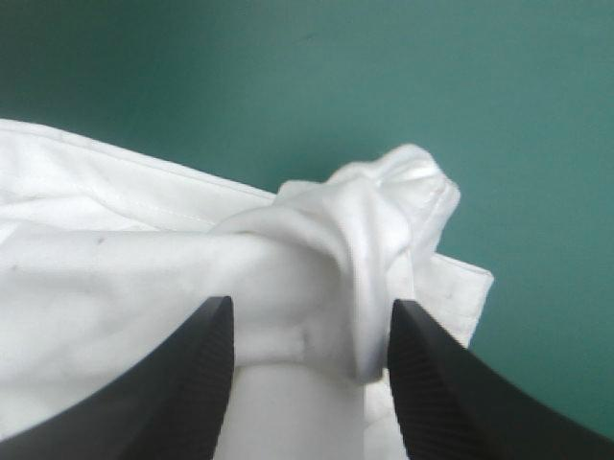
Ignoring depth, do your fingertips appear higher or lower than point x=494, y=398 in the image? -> Higher
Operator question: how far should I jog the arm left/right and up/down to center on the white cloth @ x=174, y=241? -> Left 0.041m, then up 0.013m
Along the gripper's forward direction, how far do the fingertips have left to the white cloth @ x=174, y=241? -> 0.027m
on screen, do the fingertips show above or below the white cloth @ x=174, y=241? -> Below
